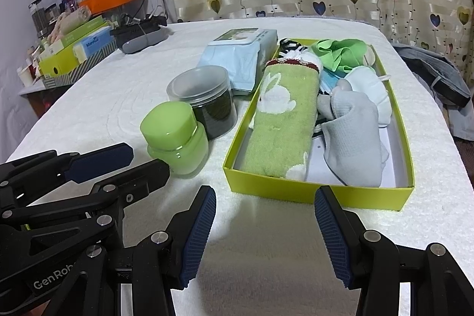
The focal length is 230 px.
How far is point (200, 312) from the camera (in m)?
0.124
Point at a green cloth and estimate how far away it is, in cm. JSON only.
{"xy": [343, 54], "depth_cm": 25.9}
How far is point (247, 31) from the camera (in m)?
0.324
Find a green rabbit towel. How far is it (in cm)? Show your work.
Pixel: (286, 108)
Edges: (255, 113), (314, 124)
Span in the image = √((314 - 255)² + (124 - 113)²) = 60 px
Actual span ≈ 5.2 cm
Depth = focal length × actual span / span in the image = 230 × 5.2 / 60 = 19.9 cm
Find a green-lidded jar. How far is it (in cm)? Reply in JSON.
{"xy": [174, 137], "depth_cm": 18.5}
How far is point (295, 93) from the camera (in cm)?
19.1
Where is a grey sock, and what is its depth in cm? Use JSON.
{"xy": [356, 156], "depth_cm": 17.4}
